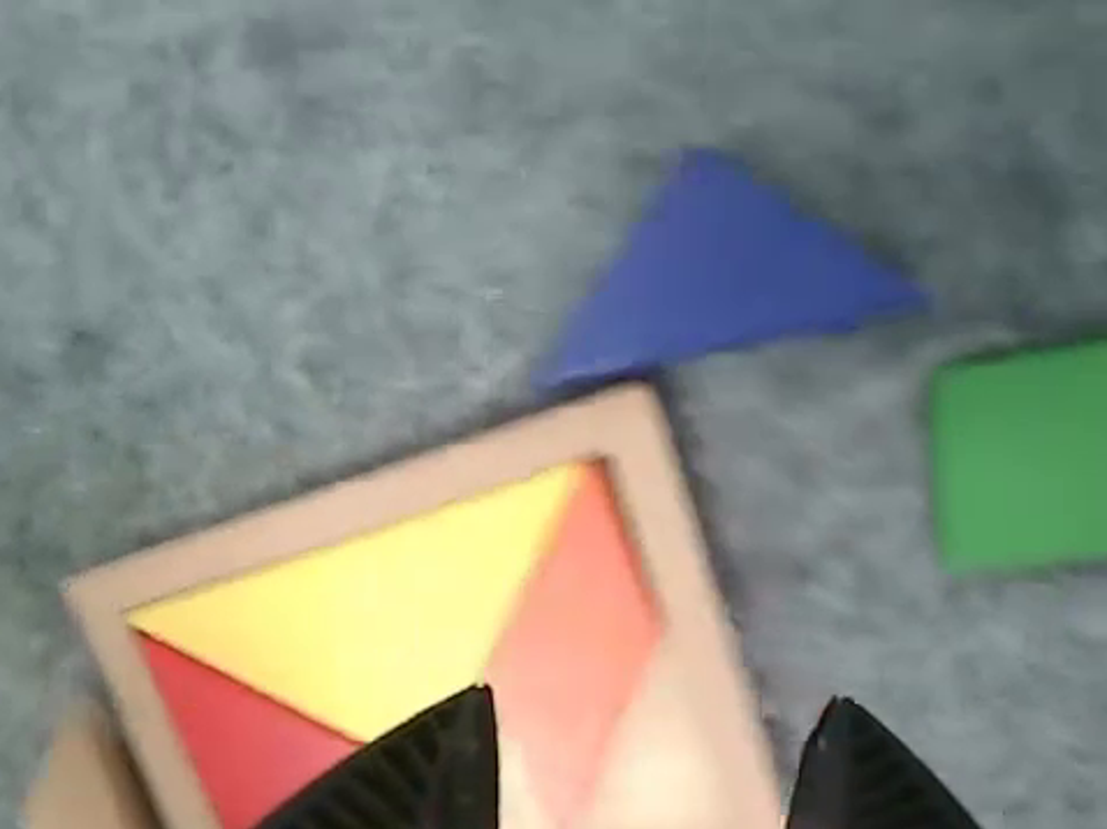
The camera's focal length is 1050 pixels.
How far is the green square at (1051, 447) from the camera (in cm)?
18.4
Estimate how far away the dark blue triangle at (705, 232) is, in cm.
17.8
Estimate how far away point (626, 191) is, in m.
0.20
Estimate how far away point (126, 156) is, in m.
0.22
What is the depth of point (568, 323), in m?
0.20
